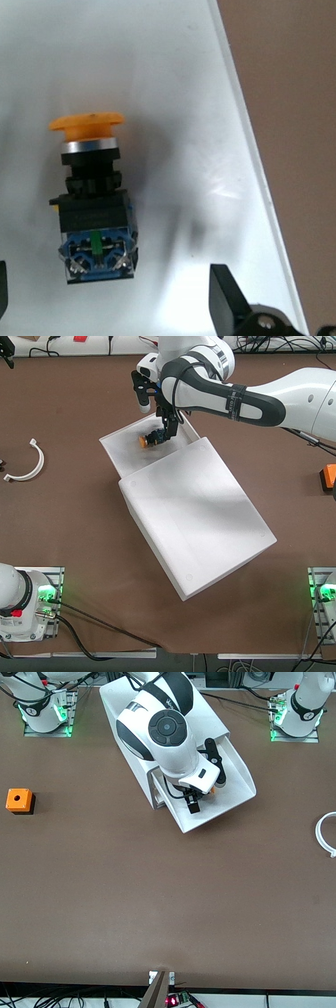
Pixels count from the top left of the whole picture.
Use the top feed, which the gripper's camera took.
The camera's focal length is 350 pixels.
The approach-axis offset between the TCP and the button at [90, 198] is 6 millimeters.
